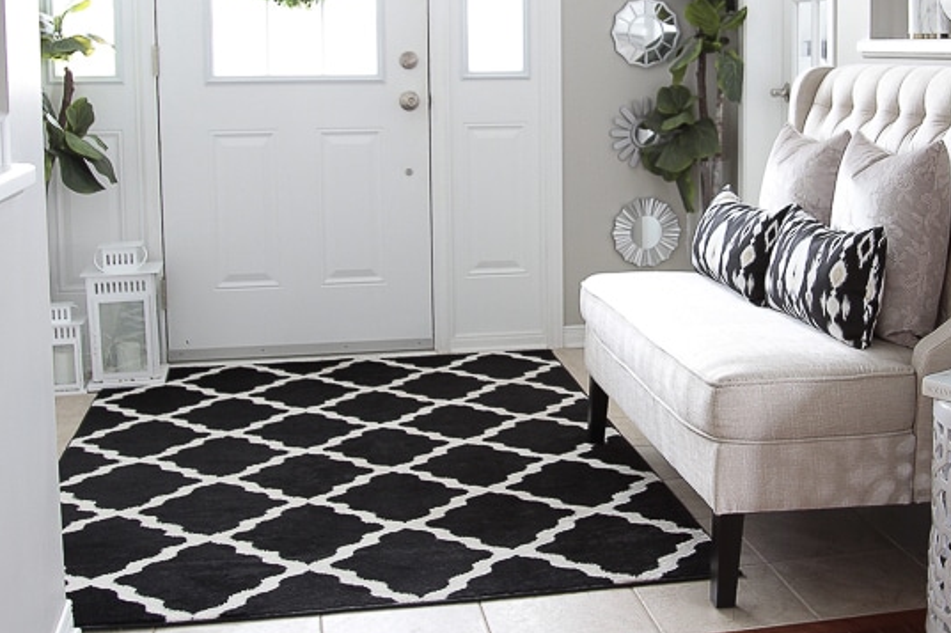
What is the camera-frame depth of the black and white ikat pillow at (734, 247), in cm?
374.0
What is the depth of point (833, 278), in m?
3.146
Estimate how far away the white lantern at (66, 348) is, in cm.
493.8
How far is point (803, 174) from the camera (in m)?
3.695
